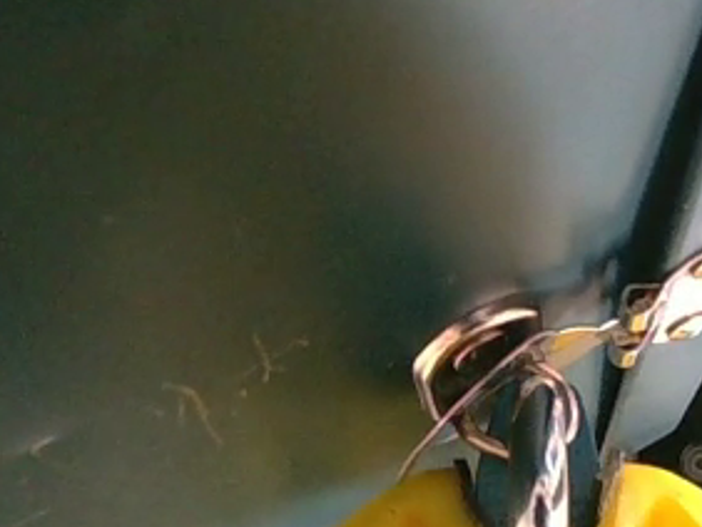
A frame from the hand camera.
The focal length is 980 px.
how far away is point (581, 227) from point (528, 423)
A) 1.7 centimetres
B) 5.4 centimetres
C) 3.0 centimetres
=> A
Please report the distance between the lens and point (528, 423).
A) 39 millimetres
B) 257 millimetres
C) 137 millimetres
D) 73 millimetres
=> D
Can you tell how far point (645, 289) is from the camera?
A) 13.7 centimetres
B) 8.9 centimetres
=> B
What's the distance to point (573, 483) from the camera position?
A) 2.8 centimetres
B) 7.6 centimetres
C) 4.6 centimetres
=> B
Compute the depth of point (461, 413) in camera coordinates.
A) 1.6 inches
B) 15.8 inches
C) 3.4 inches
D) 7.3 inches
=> C
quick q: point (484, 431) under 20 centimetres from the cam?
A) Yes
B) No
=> A
